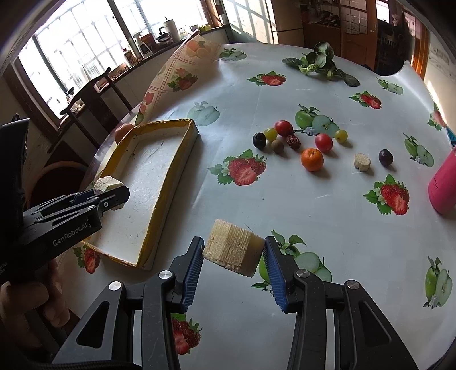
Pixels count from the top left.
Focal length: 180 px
Cropping slivers off the image's upper edge, which object is lost sooner, the small pale chunk at (362,161) or the yellower chunk at (231,250)?
=> The small pale chunk.
In a NumPy image array indexed as img[row, col] with row 0 at the top, is the row index of the small pale chunk at (362,161) smaller than that of the yellower chunk at (231,250)?
=> Yes.
Reading the image from its right edge, does the small pale chunk at (362,161) come later than the yellower chunk at (231,250)?
=> No.
To keep a tool well away from the small pale chunk at (362,161), on which side of the yellower chunk at (231,250) should it wait, left or right in the image?
=> Left.
